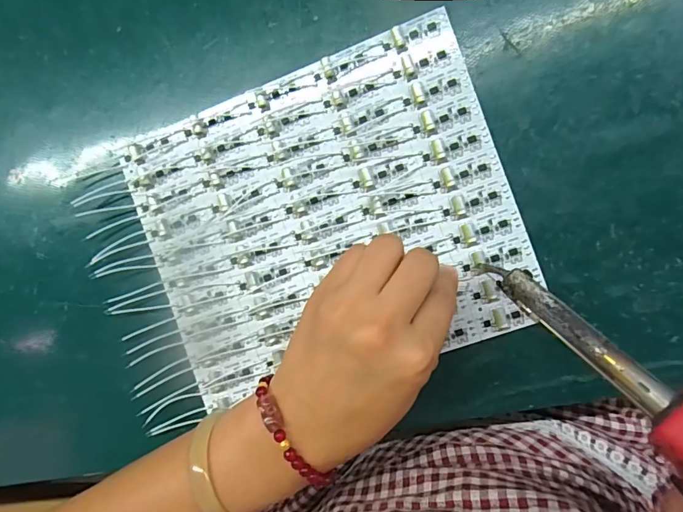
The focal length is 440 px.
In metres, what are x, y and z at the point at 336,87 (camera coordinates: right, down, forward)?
(-0.003, -0.106, 0.273)

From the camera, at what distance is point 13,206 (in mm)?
317

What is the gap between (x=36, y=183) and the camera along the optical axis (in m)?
0.312

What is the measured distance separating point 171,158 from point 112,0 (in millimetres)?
116

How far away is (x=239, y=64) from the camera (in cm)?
28.8

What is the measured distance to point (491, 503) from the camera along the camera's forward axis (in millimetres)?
243

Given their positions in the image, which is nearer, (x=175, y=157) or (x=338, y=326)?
(x=338, y=326)

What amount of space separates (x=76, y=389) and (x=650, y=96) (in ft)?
1.378

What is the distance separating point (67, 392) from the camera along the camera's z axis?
0.321 meters

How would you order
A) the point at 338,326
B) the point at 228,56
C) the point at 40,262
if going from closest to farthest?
1. the point at 338,326
2. the point at 228,56
3. the point at 40,262

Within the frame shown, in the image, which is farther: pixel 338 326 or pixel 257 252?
pixel 257 252

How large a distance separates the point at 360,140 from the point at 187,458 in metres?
0.205

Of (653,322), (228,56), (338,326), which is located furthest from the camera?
(228,56)

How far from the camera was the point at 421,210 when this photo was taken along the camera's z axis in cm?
27.1

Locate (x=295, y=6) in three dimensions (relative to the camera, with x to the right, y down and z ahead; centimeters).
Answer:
(-2.9, -16.0, 27.9)

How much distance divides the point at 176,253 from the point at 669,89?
0.316 meters

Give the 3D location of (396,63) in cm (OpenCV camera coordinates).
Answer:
(3.4, -11.8, 26.7)

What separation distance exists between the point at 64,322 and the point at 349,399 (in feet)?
0.763

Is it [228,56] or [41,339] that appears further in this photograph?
[41,339]

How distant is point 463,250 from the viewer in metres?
0.266

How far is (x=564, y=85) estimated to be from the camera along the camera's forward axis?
253mm

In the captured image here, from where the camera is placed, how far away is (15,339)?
1.062ft

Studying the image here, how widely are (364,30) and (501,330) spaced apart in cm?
20.4
